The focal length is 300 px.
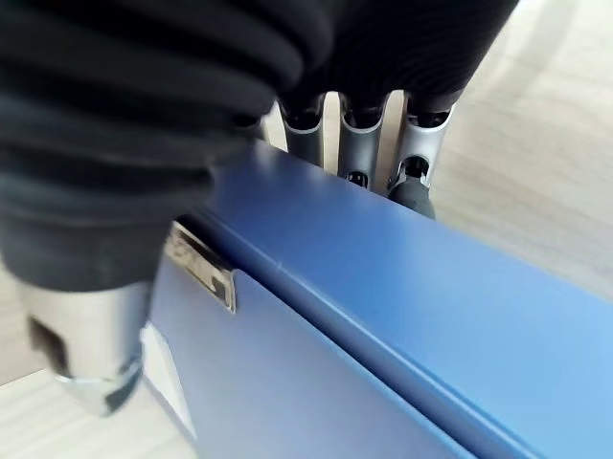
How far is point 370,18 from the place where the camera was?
62 mm

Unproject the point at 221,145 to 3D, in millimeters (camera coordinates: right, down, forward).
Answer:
(-15, -21, 65)

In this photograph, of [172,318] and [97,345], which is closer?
[97,345]

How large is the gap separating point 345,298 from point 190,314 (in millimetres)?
67

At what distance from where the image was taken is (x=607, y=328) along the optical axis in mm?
63

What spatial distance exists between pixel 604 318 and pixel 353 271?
2.16 inches

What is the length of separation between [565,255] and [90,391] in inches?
7.97

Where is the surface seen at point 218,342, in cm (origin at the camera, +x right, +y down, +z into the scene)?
(-2.7, 3.6, 10.9)

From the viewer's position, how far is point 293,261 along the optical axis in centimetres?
7.2

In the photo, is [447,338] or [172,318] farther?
[172,318]

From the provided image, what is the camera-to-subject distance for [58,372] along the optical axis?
0.078 metres

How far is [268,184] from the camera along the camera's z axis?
0.092 m

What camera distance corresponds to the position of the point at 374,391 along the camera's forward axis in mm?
69

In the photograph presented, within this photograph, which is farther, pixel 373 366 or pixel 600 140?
pixel 600 140

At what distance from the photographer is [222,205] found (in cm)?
8.6

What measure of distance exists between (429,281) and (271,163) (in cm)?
6.1

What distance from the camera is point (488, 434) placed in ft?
0.188
